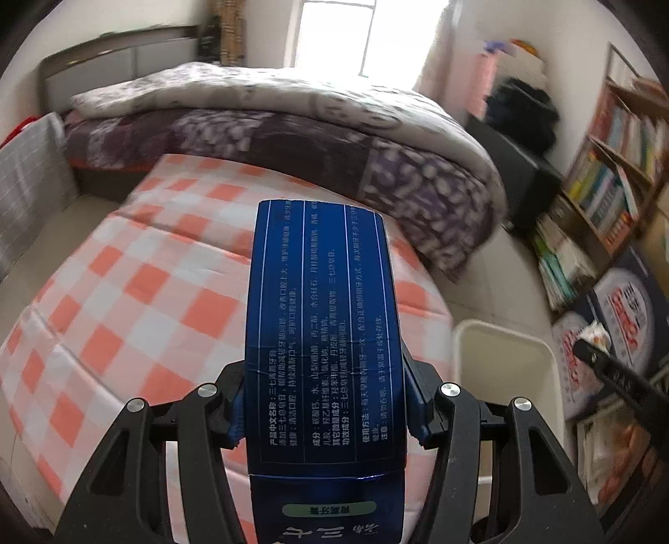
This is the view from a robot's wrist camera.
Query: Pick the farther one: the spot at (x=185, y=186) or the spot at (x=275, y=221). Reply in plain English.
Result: It would be the spot at (x=185, y=186).
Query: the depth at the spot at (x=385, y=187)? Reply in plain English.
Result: Around 49 cm.
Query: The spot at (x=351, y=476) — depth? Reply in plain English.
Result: That's 7 cm.
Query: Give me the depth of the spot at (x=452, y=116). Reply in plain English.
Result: The camera is 187 cm from the spot at (x=452, y=116).
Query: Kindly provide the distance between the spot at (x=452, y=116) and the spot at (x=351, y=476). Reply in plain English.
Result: It's about 266 cm.
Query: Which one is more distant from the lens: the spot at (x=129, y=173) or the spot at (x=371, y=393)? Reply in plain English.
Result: It would be the spot at (x=129, y=173).
